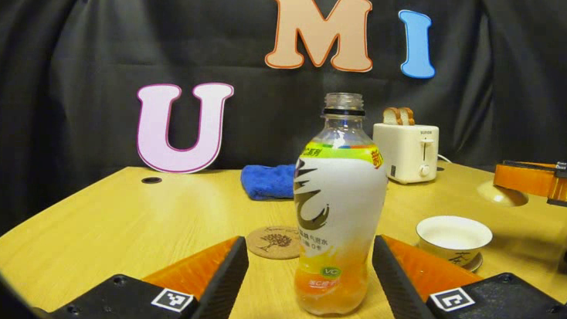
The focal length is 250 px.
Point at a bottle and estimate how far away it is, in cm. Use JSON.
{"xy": [339, 213], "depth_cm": 14.7}
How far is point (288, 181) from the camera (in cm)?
56.6
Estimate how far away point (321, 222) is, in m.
0.152
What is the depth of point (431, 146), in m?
0.613
